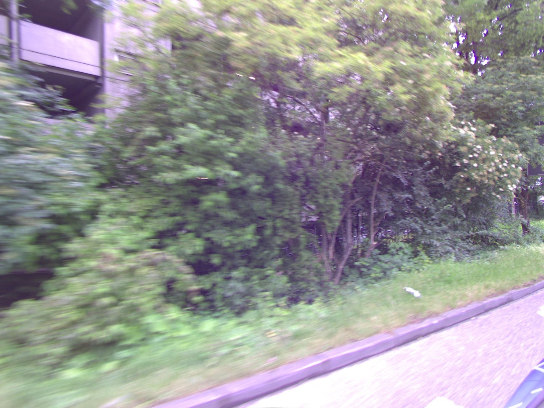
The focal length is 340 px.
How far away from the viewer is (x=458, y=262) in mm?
8300

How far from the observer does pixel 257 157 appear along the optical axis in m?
5.40

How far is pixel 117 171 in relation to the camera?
258 inches

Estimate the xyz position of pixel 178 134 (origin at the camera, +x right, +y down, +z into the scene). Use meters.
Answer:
(-1.31, -0.94, 4.73)

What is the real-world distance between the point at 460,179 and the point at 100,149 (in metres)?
8.49

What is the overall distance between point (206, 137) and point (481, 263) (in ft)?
20.5

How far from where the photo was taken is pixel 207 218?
19.0 ft

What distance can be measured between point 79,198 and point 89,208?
1.27 ft

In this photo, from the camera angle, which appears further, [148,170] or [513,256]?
[513,256]

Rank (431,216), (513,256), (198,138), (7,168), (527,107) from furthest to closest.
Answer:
(527,107) → (431,216) → (513,256) → (198,138) → (7,168)

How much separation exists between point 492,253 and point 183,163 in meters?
8.55

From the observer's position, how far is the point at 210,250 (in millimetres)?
6090

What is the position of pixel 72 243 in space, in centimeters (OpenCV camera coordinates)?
(-222, 42, 378)

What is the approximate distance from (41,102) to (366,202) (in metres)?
7.87

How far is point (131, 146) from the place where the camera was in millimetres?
6472

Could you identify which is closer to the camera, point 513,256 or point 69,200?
point 69,200

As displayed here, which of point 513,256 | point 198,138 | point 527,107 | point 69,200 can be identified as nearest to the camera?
point 69,200

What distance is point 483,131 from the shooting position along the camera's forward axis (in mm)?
8610

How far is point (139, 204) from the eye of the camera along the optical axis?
5.00m

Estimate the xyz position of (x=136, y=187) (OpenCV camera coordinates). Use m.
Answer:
(-2.24, -0.26, 5.61)

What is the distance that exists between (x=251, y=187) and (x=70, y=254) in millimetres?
3221

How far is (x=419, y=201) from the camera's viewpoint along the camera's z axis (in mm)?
8672

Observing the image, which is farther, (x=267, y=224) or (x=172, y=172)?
(x=267, y=224)
